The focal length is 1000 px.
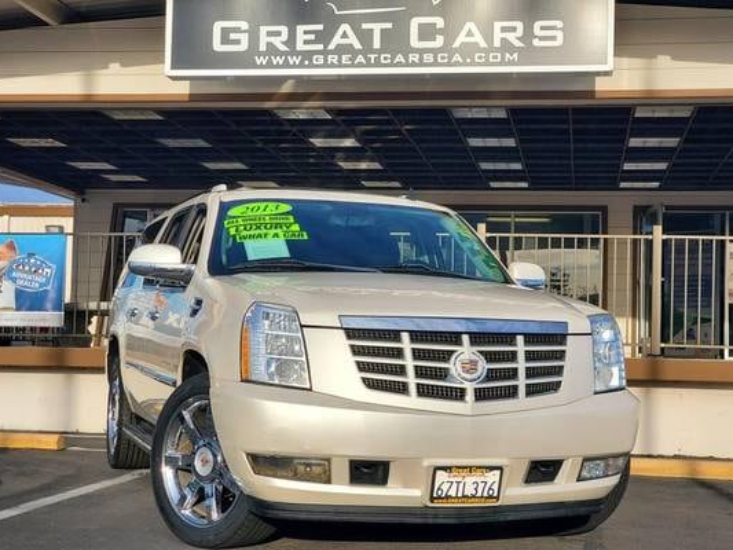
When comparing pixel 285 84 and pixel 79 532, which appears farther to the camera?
pixel 285 84

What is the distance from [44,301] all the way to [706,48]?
7.39 meters

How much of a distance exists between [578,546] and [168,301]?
9.00 feet

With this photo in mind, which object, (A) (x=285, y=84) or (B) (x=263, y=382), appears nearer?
(B) (x=263, y=382)

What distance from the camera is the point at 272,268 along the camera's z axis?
548 centimetres

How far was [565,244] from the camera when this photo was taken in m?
10.5

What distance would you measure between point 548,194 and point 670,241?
9.48 m

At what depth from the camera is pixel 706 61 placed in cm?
1023

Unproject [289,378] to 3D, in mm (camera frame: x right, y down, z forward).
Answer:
(-345, 466, 4471)

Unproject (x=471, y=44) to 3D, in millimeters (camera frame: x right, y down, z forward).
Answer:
(1050, -2314, 9985)

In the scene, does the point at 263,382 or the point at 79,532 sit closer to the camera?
the point at 263,382

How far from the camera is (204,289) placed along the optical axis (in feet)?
17.5

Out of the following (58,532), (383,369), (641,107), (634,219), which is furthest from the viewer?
(634,219)

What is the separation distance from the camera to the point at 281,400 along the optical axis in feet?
14.3

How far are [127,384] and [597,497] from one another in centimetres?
348

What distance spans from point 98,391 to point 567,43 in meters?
5.86

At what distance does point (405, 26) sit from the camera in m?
10.1

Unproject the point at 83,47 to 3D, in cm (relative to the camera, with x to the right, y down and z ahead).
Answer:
(-324, -261, 1145)

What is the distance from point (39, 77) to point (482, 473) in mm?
8889

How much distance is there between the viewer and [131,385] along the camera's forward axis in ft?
22.2

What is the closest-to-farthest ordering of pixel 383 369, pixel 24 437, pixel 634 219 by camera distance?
pixel 383 369 → pixel 24 437 → pixel 634 219

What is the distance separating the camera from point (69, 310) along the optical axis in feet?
36.4

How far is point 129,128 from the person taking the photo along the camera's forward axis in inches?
594
